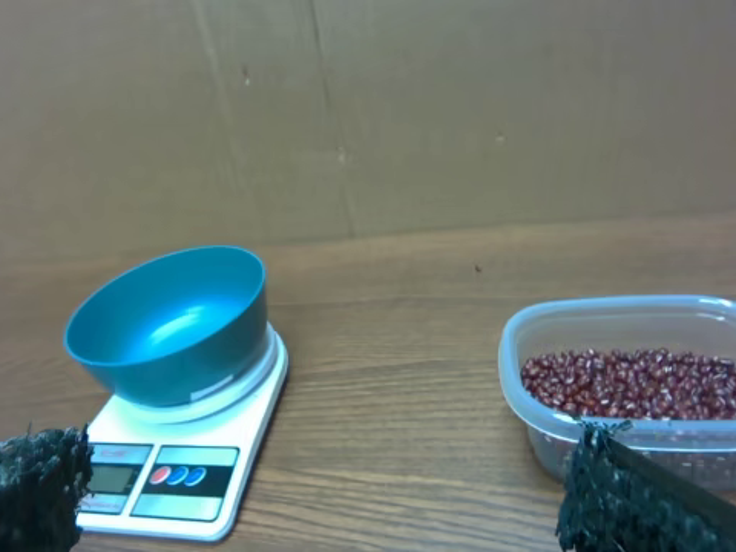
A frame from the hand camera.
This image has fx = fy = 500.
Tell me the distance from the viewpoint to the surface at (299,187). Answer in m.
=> 0.654 m.
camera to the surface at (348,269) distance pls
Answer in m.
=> 0.601 m.
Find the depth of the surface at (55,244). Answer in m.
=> 0.774 m.
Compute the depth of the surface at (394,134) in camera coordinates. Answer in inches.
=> 23.6 in.
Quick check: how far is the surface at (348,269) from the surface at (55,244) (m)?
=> 0.519 m.
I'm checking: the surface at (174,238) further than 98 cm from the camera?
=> No.
